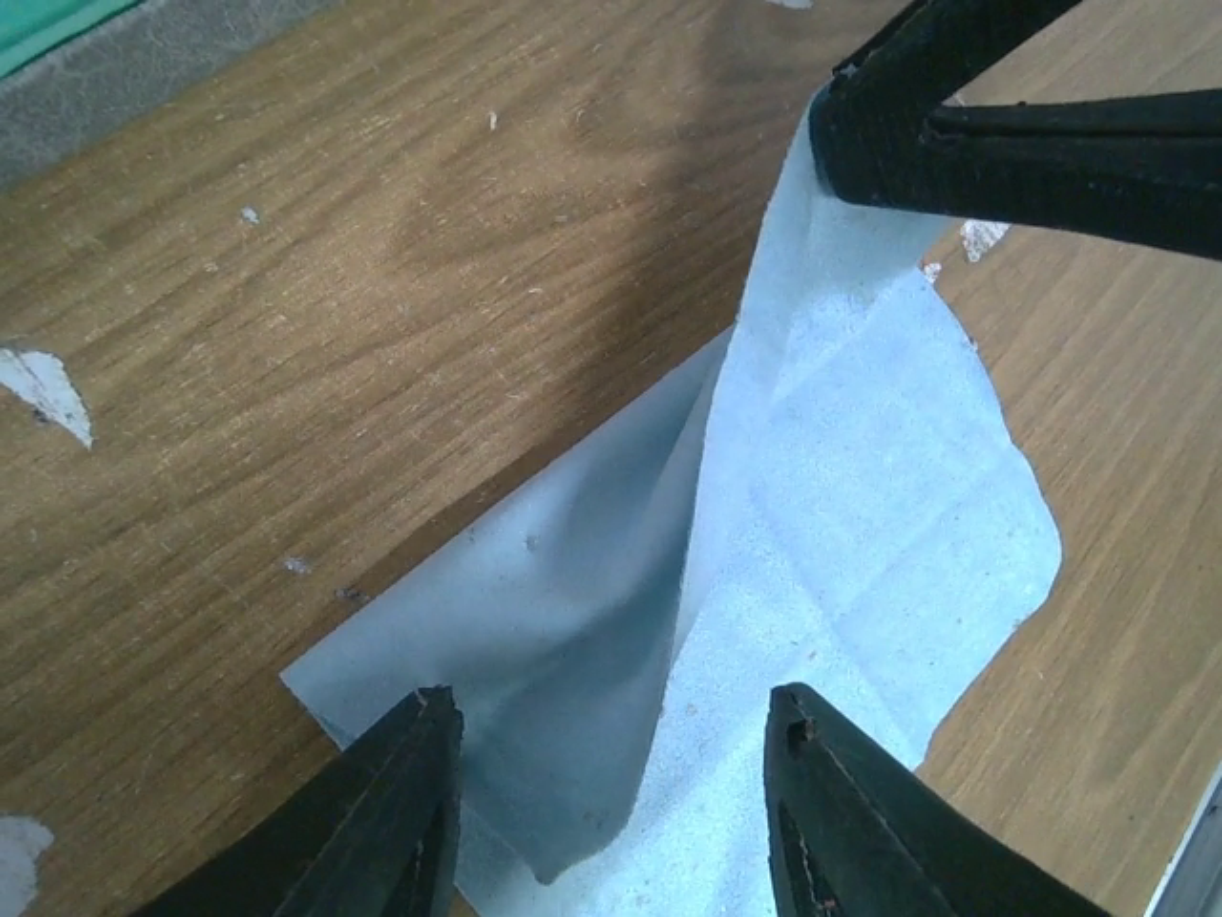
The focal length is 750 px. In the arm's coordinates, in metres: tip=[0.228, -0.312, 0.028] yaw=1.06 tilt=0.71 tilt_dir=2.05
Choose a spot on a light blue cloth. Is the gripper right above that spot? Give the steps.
Light blue cloth: pixel (863, 533)
Going straight down, the gripper lands at: (574, 716)
Error right in the picture: about 0.060 m
Error up in the picture: about 0.027 m
Picture right, in the arm's axes = (cos(yaw), sin(yaw)) = (cos(1.06), sin(1.06)) = (0.489, 0.872)
Picture up, in the arm's axes = (-sin(yaw), cos(yaw)) = (-0.872, 0.489)
Move = error right * picture right + error up * picture up = 0.060 * (0.489, 0.872) + 0.027 * (-0.872, 0.489) = (0.006, 0.066) m
New position = tip + move = (0.228, -0.312) + (0.006, 0.066) = (0.234, -0.246) m
Length of the move = sqrt(0.006^2 + 0.066^2) = 0.066 m
Lined up (within 0.02 m)? 0.066 >= 0.02, so no
